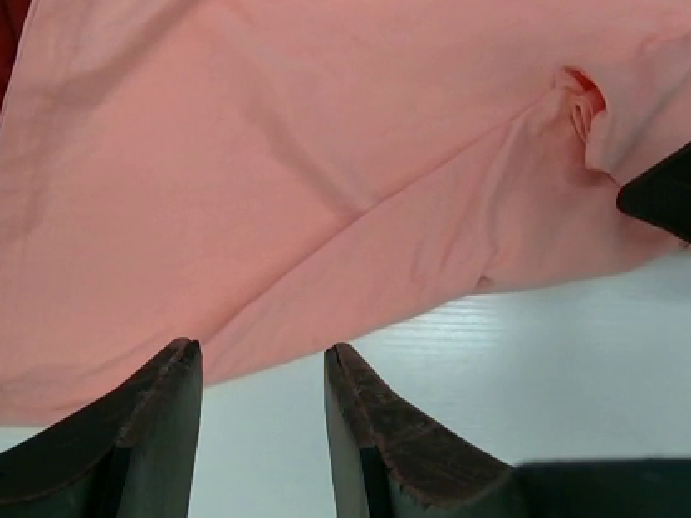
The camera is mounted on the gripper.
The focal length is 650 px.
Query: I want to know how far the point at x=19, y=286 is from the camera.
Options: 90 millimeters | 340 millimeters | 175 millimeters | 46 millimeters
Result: 340 millimeters
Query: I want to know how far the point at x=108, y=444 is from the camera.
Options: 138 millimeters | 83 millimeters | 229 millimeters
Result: 83 millimeters
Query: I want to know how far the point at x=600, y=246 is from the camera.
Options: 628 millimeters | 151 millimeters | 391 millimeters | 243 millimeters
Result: 391 millimeters
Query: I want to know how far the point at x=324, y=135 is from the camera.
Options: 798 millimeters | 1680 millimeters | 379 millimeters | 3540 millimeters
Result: 379 millimeters
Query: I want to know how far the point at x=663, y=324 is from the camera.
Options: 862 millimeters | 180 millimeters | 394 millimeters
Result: 394 millimeters
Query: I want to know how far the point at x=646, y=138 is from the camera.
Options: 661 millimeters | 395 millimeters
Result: 395 millimeters
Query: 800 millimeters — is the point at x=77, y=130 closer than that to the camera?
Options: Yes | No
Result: Yes
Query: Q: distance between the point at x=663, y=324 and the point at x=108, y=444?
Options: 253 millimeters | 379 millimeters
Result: 379 millimeters
